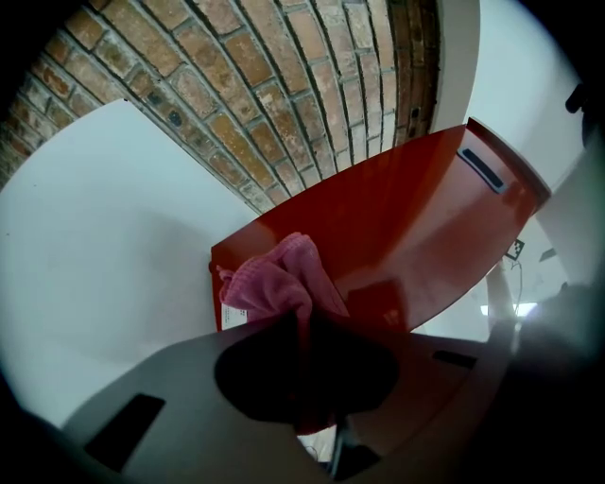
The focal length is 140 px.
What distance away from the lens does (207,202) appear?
0.263 metres

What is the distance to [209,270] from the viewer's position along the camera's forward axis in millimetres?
208

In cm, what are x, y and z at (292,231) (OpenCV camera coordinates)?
(-0.9, -1.3, 15.7)

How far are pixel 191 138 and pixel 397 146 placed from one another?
37.8 cm

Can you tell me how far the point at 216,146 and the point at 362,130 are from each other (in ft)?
1.256

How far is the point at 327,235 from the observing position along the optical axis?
0.142m

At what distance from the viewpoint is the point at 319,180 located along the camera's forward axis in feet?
1.457

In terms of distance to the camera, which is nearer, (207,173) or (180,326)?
(180,326)

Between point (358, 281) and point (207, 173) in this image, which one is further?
point (207, 173)

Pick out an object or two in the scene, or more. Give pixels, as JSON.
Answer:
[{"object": "bunched pink cloth", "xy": [279, 283]}]

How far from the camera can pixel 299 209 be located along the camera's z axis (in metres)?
0.165

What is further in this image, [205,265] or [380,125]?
[380,125]

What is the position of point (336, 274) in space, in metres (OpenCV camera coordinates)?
(0.034, 0.030, 0.133)

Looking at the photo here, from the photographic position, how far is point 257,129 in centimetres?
25.8

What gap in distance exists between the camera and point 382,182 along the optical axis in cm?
14.0

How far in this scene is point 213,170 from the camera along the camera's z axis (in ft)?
0.977

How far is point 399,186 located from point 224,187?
38.8 cm

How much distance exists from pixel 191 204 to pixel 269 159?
0.219 m
